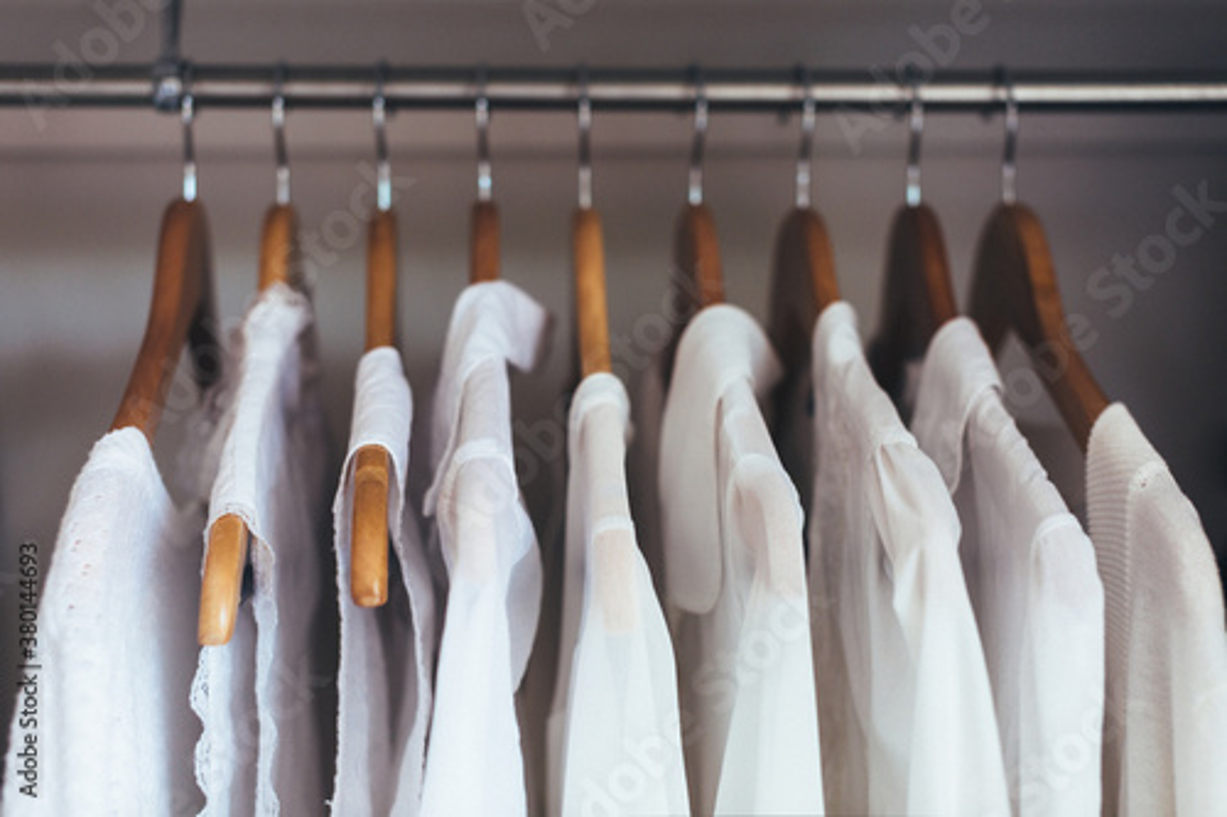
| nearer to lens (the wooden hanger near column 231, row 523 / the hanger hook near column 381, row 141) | The wooden hanger |
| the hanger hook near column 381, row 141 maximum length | 70 mm |
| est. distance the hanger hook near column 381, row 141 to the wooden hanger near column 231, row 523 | 243 mm |
